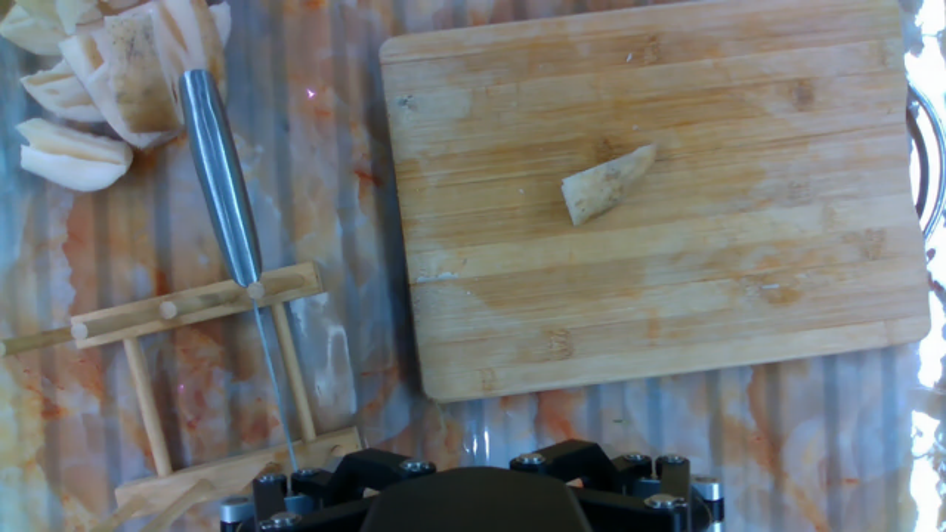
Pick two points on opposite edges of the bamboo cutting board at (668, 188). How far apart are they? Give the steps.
Actual span ≈ 32.9 cm
Opposite edges: (404, 221), (906, 160)
Apparent span = √((906 − 404)² + (221 − 160)²) = 506 px
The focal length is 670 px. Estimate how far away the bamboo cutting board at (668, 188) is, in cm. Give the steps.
Depth = focal length × actual span / apparent span = 670 × 32.9 / 506 = 43.6 cm
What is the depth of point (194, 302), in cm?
38.4
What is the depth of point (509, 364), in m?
0.431
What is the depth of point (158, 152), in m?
0.440
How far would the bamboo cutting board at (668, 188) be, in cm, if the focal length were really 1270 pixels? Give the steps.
Depth = focal length × actual span / apparent span = 1270 × 32.9 / 506 = 82.6 cm
